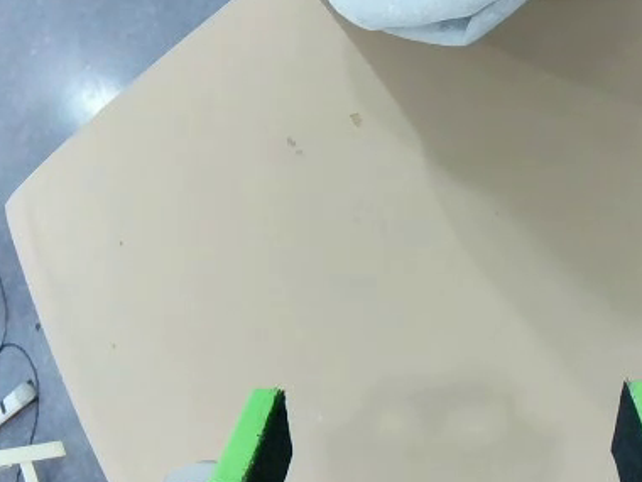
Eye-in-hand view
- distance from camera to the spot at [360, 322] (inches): 18
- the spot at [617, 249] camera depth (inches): 16
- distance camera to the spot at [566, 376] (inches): 16
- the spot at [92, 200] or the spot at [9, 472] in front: spot at [92, 200]
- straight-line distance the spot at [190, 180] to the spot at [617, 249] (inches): 14
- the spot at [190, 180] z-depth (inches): 21
